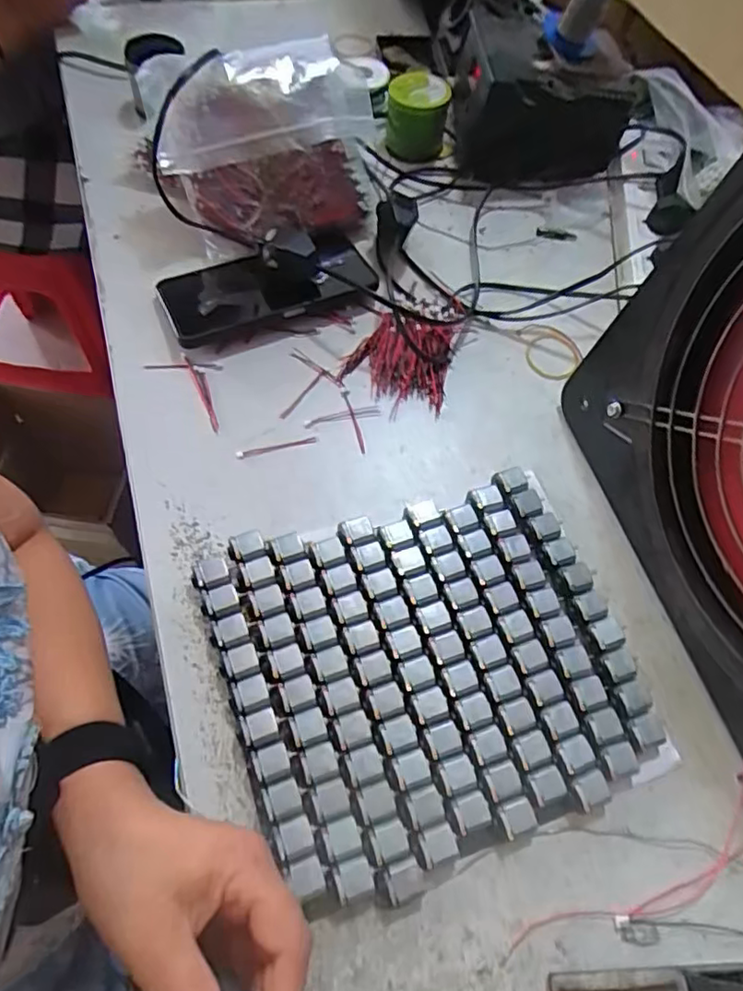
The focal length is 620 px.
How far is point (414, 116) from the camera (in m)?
0.579
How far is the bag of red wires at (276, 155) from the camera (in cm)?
50.7
